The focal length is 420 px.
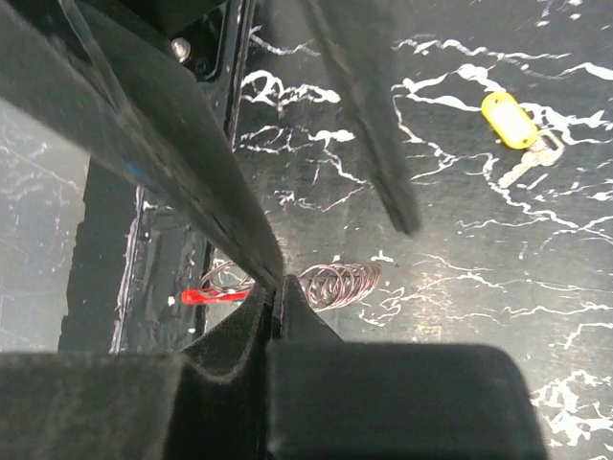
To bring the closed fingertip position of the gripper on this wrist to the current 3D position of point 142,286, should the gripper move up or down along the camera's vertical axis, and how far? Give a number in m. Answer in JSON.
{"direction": "down", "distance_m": 0.028}

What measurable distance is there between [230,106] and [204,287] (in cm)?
15.1

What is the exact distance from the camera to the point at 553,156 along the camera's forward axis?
0.308 meters

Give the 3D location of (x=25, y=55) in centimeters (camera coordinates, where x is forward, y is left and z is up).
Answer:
(6.3, 4.4, 2.7)

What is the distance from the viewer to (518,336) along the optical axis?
0.982 ft

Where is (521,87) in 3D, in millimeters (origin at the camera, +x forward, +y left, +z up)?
(318, -164, 108)

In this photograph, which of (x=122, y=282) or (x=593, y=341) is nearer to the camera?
(x=593, y=341)

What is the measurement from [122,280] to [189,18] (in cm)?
27.6

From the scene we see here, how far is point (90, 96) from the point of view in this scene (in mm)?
70

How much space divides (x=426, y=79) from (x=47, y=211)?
0.341m

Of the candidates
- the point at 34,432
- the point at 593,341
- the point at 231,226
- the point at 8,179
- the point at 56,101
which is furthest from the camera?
the point at 8,179

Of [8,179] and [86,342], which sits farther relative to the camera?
[8,179]

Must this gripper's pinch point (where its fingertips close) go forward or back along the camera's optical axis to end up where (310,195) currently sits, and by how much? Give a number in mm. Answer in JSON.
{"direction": "forward", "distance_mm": 182}

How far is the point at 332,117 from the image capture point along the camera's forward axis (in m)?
0.335

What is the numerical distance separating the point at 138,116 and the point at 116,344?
31.4cm

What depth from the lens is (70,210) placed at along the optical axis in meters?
0.358

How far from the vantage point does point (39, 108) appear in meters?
0.069

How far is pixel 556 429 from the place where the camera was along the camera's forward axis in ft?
0.950

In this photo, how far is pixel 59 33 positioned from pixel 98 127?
1.6 cm

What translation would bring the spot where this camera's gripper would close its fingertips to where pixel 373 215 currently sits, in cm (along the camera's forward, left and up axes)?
(17.4, -6.2, 3.1)

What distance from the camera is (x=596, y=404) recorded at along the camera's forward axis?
11.34 inches

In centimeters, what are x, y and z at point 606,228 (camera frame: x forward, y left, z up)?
(29.9, -21.6, 0.1)

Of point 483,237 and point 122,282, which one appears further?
point 122,282

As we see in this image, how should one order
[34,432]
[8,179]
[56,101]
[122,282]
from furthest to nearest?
[8,179] > [122,282] > [56,101] > [34,432]

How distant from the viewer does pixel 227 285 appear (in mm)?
333

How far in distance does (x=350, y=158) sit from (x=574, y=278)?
0.606 ft

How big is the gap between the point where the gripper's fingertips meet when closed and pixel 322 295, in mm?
171
